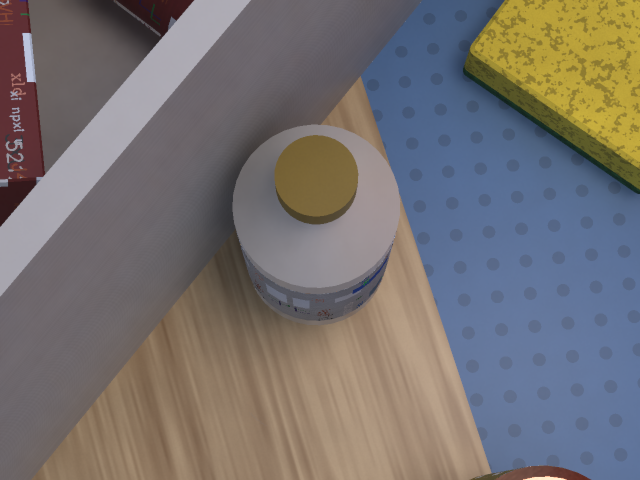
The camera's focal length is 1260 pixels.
Query: Pick the farther one: the spot at pixel (448, 317) or the spot at pixel (283, 216).
Result: The spot at pixel (448, 317).
Query: Is it the case that the bottle at (316, 222) is closer to the camera than the spot at pixel (552, 43)?
Result: Yes.
Query: the depth at the spot at pixel (131, 50), in inches?
Result: About 24.1 in.
Query: Less than 40 in between the lens and the spot at pixel (530, 38)?
Result: Yes.
Query: If I'm looking through this camera, how far away is the spot at pixel (277, 238), in inches?
Result: About 18.7 in.
Query: What's the spatial distance between the spot at pixel (150, 373) and the bottle at (316, 222), in inches?
Result: About 6.4 in.
